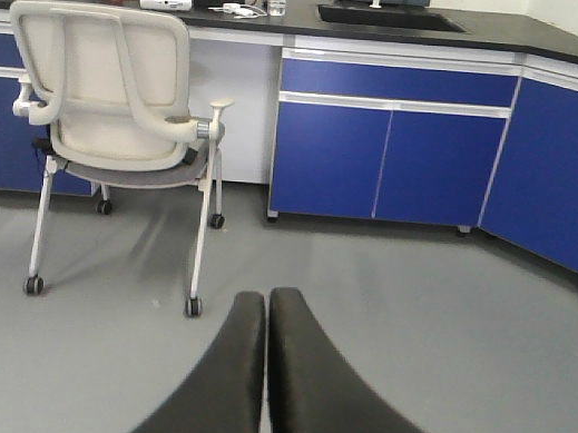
which nearer pixel 321,23 or pixel 149,179 ... pixel 149,179
pixel 80,112 depth (from camera) (feet) ... 4.7
camera depth of pixel 149,200 (feet) ... 7.2
est. distance pixel 422,228 to pixel 80,112 (feet) ... 4.5
pixel 3,65 depth (feet) ... 5.8
